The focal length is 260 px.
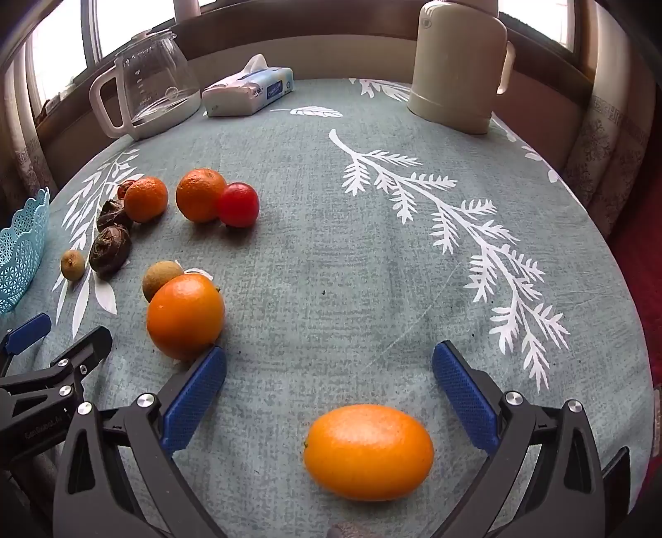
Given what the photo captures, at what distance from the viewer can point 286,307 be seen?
4.90 inches

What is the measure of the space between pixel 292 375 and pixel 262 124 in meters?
0.267

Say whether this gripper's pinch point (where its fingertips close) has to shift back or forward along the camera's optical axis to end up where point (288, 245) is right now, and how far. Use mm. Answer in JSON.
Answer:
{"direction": "forward", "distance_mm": 19}

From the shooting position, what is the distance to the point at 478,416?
0.209 ft

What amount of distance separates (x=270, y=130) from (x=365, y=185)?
0.460ft

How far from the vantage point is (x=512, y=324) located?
0.364 feet

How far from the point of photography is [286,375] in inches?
4.14

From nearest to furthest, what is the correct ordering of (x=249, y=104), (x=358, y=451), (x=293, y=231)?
(x=358, y=451) < (x=293, y=231) < (x=249, y=104)

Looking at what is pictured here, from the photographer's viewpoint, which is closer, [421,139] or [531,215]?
[531,215]

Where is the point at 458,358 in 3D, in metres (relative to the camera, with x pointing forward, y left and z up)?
(0.088, -0.051, -0.034)

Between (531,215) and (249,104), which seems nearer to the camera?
(531,215)

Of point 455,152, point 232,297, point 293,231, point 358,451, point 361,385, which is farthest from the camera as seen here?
point 455,152

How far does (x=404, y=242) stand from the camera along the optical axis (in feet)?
0.481

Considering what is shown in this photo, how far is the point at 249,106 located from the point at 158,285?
0.286 meters

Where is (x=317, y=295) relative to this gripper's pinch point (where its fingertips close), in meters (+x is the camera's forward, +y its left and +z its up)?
(-0.001, 0.007, 0.025)

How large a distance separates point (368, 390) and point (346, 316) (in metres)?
0.037

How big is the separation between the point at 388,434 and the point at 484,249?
0.131 m

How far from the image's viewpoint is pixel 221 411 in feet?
0.310

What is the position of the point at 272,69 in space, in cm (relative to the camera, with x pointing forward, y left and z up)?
(30.3, 9.1, 32.5)

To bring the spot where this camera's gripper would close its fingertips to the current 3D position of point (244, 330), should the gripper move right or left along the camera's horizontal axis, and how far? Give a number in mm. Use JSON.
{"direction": "left", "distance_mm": 42}

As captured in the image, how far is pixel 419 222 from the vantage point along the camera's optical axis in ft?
0.511

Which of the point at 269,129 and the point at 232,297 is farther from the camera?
the point at 269,129

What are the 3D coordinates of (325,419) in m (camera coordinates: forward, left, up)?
(0.075, 0.001, -0.049)

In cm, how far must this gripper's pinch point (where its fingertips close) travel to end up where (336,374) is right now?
2.6

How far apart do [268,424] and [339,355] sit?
0.044 metres

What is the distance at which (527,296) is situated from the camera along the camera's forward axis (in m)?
0.121

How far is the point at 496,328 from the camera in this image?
112mm
